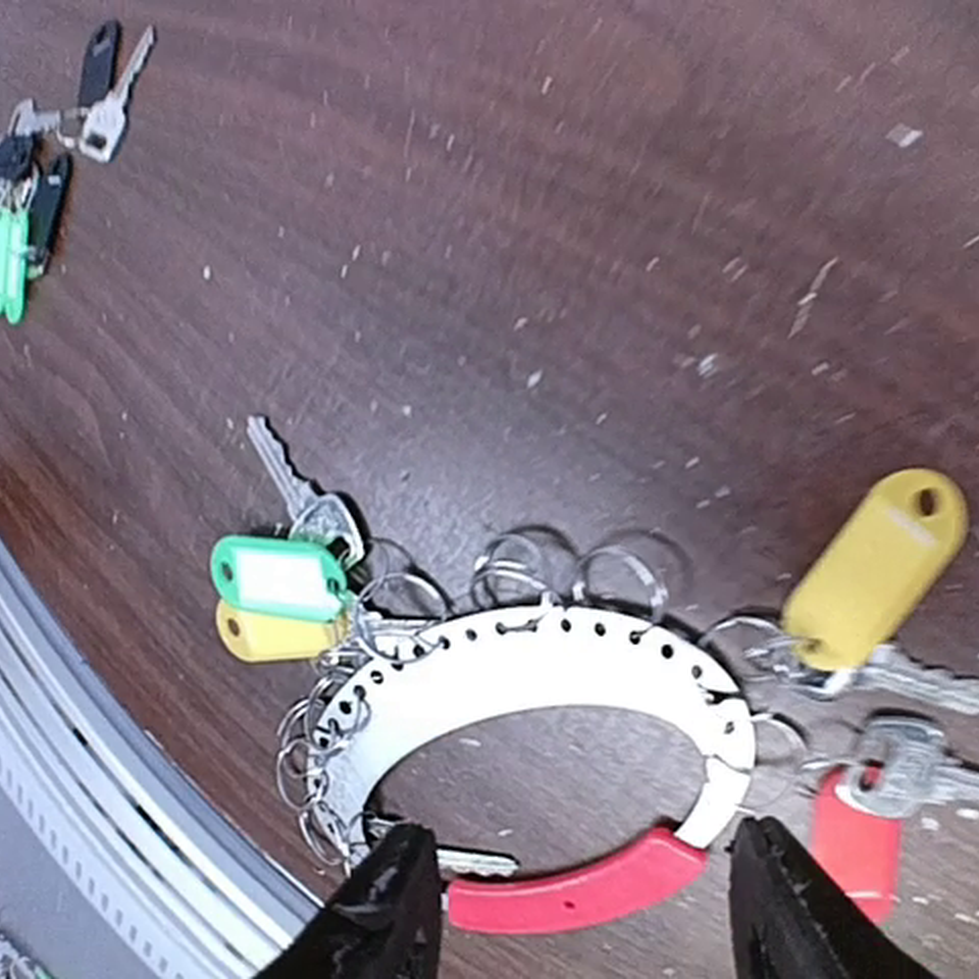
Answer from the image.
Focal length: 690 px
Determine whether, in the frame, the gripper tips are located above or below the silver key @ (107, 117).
In the frame, the gripper tips are below the silver key @ (107, 117).
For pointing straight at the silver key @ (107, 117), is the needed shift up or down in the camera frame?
It has to go up to point at the silver key @ (107, 117).
